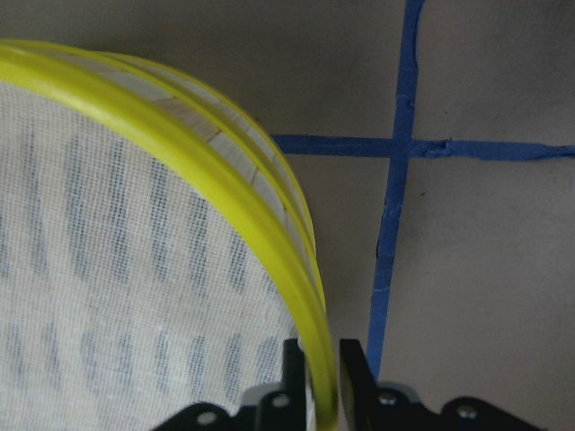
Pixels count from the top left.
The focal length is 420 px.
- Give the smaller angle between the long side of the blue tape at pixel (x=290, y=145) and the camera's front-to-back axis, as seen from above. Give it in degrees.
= 89
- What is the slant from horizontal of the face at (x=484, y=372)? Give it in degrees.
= 0
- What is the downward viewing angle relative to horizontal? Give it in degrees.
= 71
